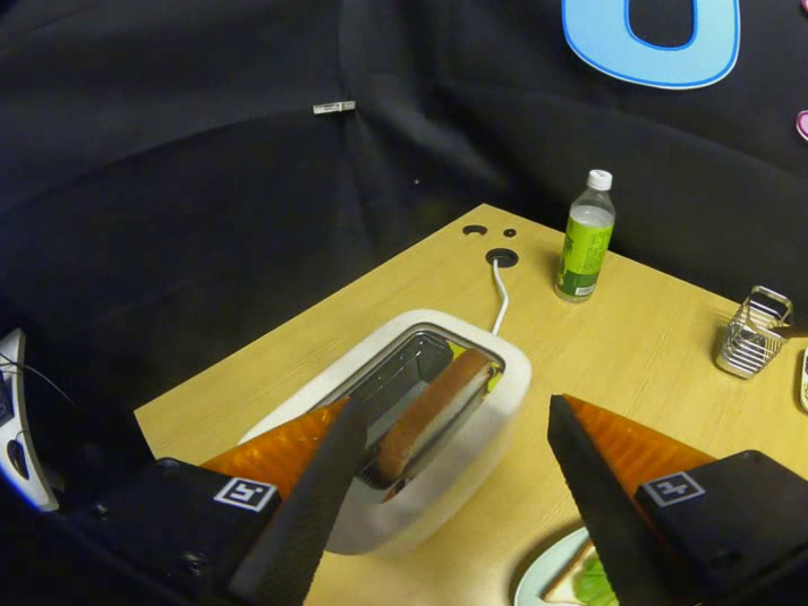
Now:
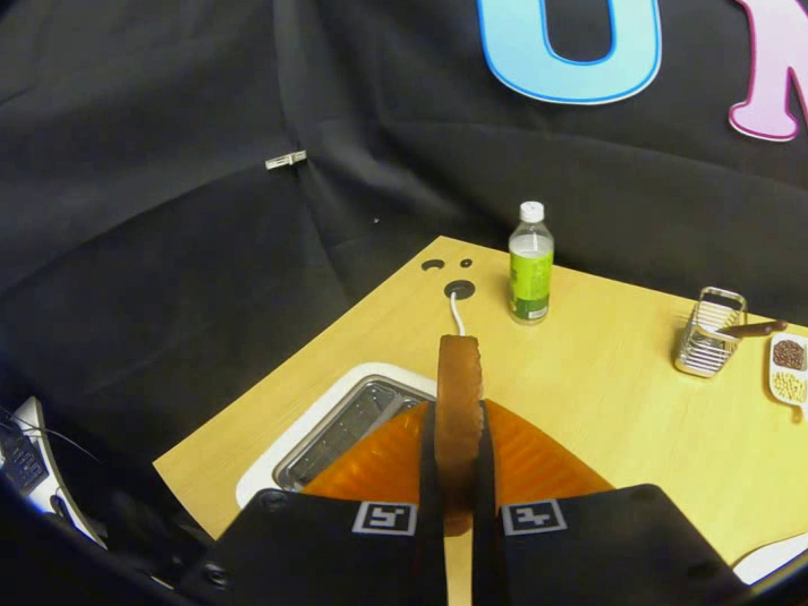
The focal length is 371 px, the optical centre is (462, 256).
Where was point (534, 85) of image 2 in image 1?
[609, 62]
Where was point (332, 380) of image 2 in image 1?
[355, 337]
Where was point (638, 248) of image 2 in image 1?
[687, 241]
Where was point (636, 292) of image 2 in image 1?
[679, 285]
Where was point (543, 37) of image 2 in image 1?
[624, 18]
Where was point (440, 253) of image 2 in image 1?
[482, 219]
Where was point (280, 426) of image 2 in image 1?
[289, 382]
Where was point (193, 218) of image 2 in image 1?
[227, 154]
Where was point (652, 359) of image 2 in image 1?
[694, 353]
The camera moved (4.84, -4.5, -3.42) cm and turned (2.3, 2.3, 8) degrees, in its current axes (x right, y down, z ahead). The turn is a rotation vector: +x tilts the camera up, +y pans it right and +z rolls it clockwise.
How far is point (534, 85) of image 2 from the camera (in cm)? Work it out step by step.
Same point in image 1: (609, 62)
Lens distortion: too large to triangulate
Estimated depth ≈ 55.2 cm
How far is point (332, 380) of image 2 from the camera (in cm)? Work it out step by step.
Same point in image 1: (355, 337)
Lens distortion: too large to triangulate
Estimated depth ≈ 48.6 cm
